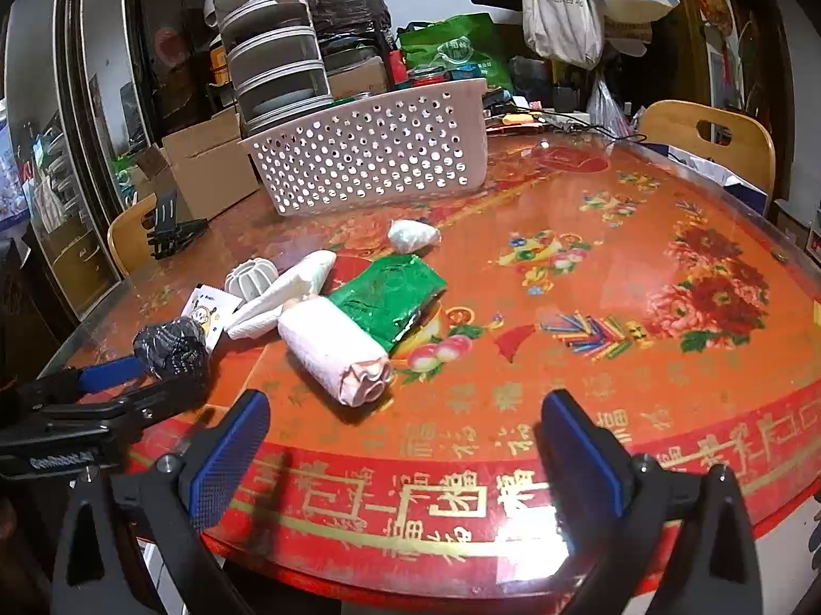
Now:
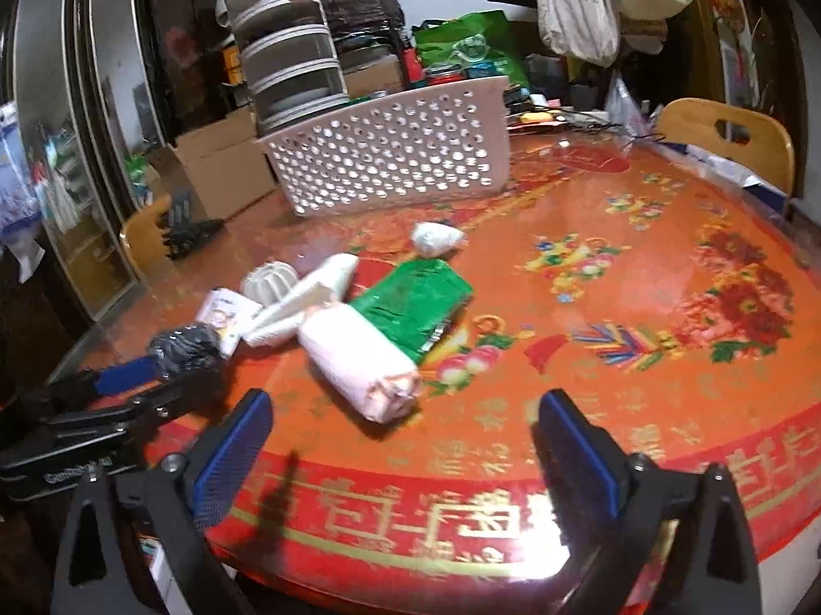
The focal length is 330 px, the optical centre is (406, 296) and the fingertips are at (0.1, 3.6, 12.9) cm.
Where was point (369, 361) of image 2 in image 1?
[345, 350]
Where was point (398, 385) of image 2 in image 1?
[370, 371]
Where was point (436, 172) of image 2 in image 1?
[414, 172]
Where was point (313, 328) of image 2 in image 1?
[292, 319]
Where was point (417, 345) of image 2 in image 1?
[390, 335]
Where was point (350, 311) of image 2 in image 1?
[327, 304]
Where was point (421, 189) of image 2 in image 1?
[400, 188]
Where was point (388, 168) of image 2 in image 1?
[367, 168]
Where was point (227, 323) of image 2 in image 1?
[209, 318]
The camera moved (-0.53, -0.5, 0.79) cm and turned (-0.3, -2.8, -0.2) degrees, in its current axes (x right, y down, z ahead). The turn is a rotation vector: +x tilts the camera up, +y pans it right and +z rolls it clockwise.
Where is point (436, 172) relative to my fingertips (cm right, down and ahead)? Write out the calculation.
In image 1: (414, 172)
Lens distortion: small
Corrected for the turn = (414, 172) rotated by (0.3, 2.8, 0.2) degrees = (431, 170)
Disparity in x = 431 − 436 = -5 px, too small to triangulate
Depth ≈ 32.3 cm
Right of the camera ≈ 3.1 cm
Down from the camera ≈ -12.8 cm
Offset = (right, down, depth) − fingertips = (3.1, -12.8, 32.3) − (0.1, 3.6, 12.9) = (3.0, -16.4, 19.4) cm
Between the fingers? no
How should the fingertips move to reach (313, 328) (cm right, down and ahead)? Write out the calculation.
In image 1: (292, 319)
Lens distortion: small
Corrected for the turn = (292, 319) rotated by (0.3, 2.8, 0.2) degrees = (310, 317)
Disparity in y = 317 − 328 = -11 px
Pixels from centre = 317 − 296 = 21 px
Depth = (focal length × move down − pixels from centre × move ahead) ÷ disparity = (330 × (-0.5) − 21 × 0.79) ÷ (-11) = (-165 − 16.59) ÷ (-11) = -181.59 ÷ (-11) = 16.5 cm
Right of the camera = (x − centre x) × depth ÷ focal length = (313 − 406) × 16.5 ÷ 330 = -4.7 cm
Down from the camera = (y − centre y) × depth ÷ focal length = (328 − 296) × 16.5 ÷ 330 = 1.6 cm
Offset = (right, down, depth) − fingertips = (-4.7, 1.6, 16.5) − (0.1, 3.6, 12.9) = (-4.8, -2.0, 3.6) cm
Between the fingers? no
